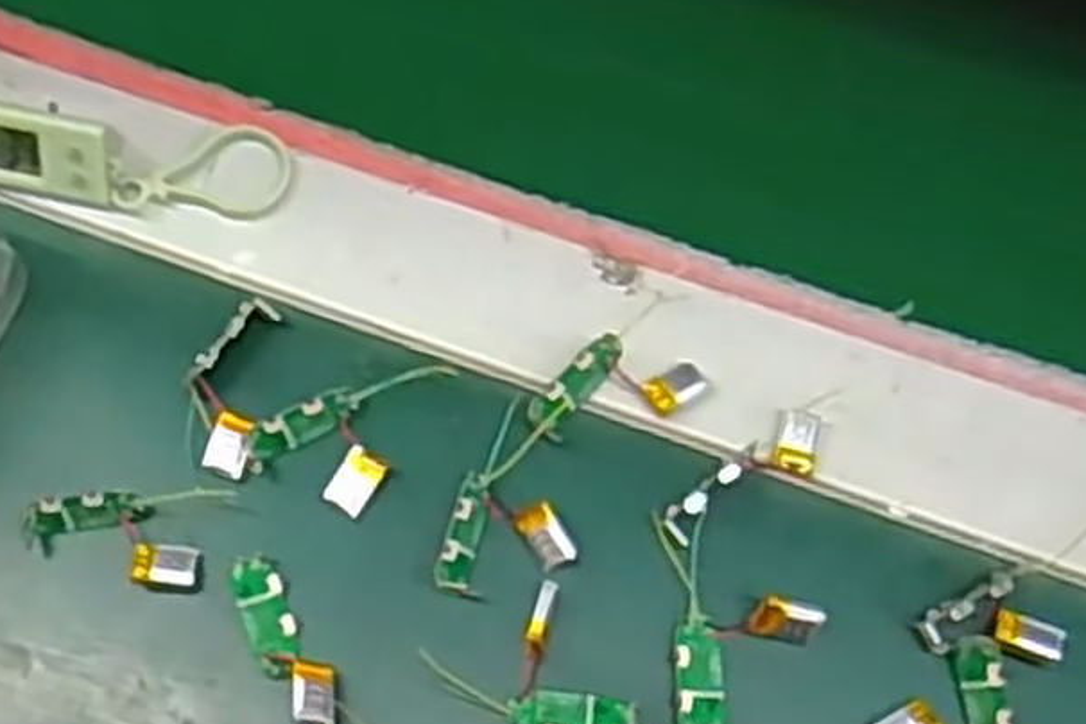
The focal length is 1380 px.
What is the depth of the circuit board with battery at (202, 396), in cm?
33.6
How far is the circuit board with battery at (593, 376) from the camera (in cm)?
33.1
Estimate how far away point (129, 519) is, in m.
0.325
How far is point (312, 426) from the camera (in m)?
0.327
